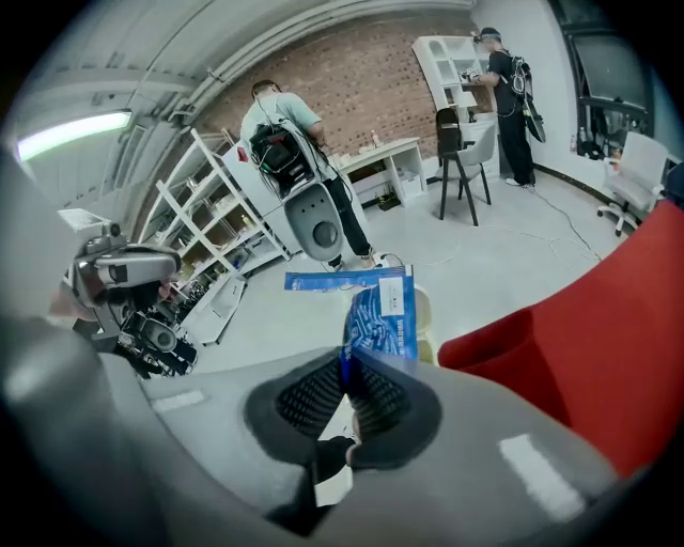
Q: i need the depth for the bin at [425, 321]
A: 0.41m
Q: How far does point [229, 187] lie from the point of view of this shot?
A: 1.48m
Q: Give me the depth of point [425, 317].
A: 0.40m
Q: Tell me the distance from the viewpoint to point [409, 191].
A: 1.82m
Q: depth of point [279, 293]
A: 1.72m
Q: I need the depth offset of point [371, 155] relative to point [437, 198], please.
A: -0.24m
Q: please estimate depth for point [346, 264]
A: 1.58m
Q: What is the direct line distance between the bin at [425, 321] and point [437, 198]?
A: 1.87m
